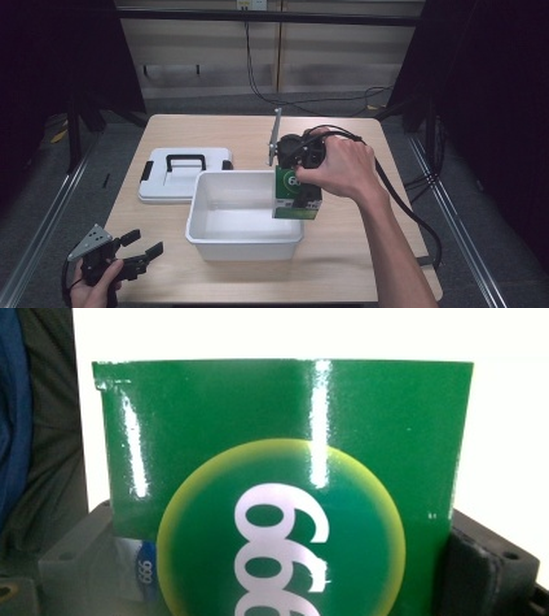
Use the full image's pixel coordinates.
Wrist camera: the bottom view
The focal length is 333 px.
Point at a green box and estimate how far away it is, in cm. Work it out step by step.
Pixel: (280, 461)
Endpoints: (113, 515), (451, 516)
Span in the image = sqrt((451 - 113)**2 + (516 - 515)**2) = 338 px
Actual span ~ 7.5 cm
Depth = focal length * actual span / span in the image = 333 * 7.5 / 338 = 7.4 cm
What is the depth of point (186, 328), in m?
0.292
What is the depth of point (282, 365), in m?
0.065
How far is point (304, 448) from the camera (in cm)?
6.8
